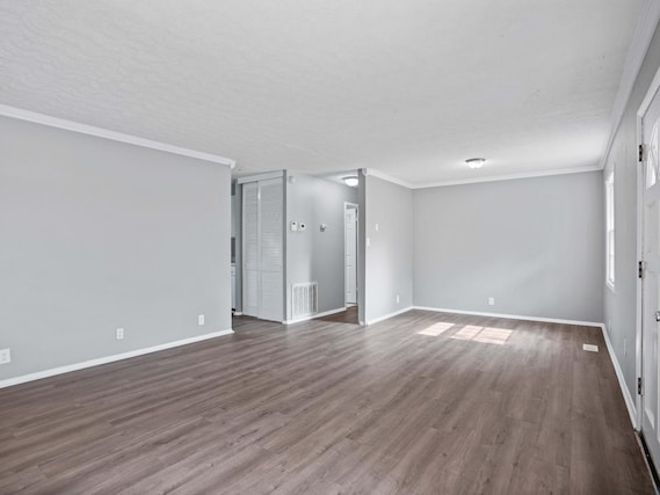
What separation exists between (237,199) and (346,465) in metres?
5.54

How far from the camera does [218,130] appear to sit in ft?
13.2

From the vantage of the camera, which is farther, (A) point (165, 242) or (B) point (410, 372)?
(A) point (165, 242)

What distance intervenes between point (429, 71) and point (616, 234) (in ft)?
8.74

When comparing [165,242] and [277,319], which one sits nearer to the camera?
[165,242]

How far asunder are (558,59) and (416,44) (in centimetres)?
102

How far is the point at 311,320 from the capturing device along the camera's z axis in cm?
652

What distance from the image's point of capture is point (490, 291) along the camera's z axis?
6.78 metres

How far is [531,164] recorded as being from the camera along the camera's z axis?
571 centimetres

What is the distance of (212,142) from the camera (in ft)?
14.7

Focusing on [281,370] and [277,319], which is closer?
[281,370]

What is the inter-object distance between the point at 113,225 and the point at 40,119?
1184mm

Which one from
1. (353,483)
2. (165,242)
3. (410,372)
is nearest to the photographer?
(353,483)

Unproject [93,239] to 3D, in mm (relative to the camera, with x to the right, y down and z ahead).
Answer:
(-2502, -85, 3964)

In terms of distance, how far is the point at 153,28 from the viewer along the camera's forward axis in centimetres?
215

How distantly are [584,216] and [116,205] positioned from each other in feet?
21.6

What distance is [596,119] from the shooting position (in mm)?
3766

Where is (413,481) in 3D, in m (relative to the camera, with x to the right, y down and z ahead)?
(0.45, 1.27, 2.05)

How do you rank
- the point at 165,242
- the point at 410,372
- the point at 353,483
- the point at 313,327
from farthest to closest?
1. the point at 313,327
2. the point at 165,242
3. the point at 410,372
4. the point at 353,483

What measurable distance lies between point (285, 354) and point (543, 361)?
2.89 m

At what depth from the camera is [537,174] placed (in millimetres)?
6273

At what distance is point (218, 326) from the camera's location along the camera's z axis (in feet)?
17.5

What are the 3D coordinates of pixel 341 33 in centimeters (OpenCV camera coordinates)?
(7, -126, 222)
